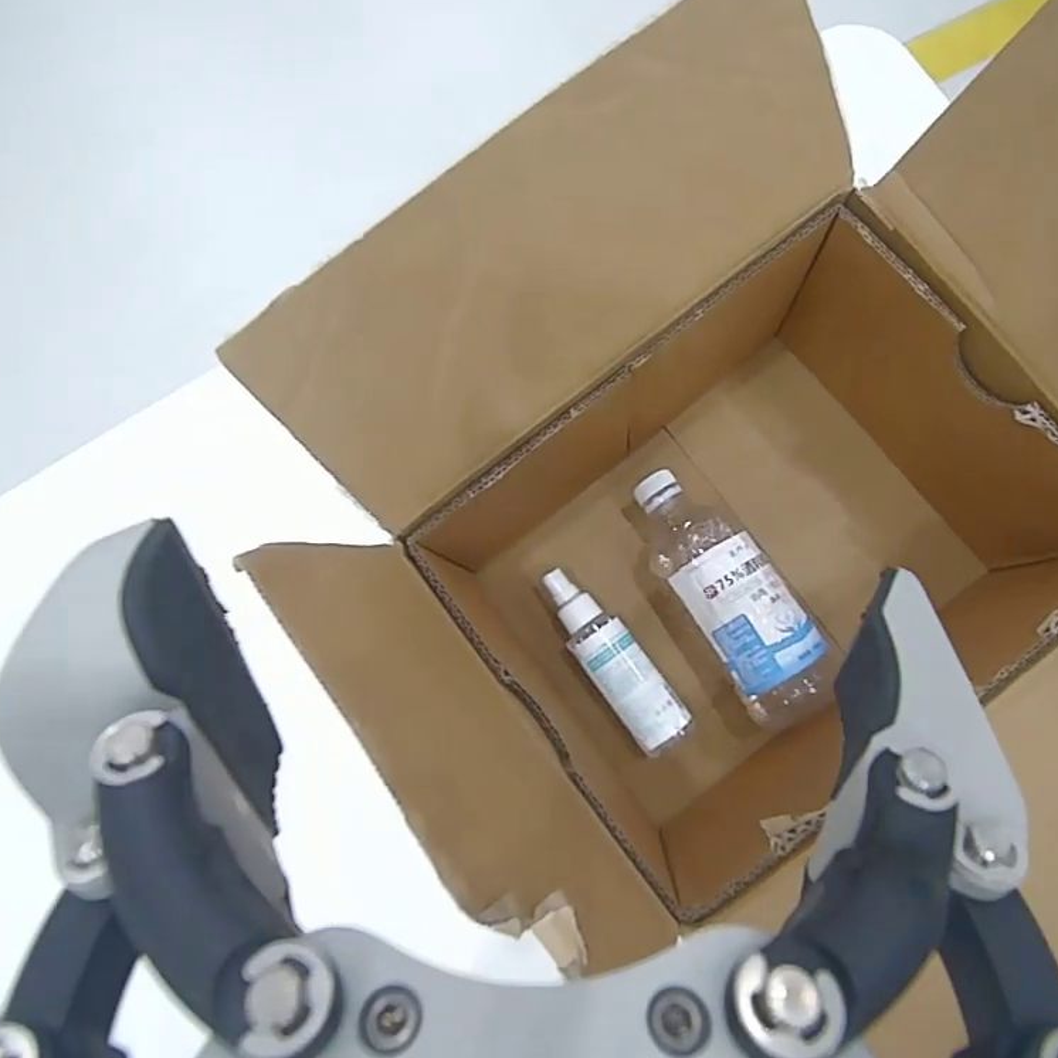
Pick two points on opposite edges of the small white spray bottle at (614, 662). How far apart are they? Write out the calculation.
Real span ≈ 13.7 cm
Opposite edges: (546, 572), (673, 741)
Span in pixels = √((673 - 546)² + (741 - 572)²) = 211 px
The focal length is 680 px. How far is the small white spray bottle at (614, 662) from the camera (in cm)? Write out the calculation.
Distance = focal length · real span / span in pixels = 680 · 13.7 / 211 = 44.2 cm
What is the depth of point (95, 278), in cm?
128.3
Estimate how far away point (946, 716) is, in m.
0.094
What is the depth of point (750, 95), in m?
0.303
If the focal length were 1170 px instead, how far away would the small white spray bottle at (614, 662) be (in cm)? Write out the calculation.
Distance = focal length · real span / span in pixels = 1170 · 13.7 / 211 = 76.0 cm
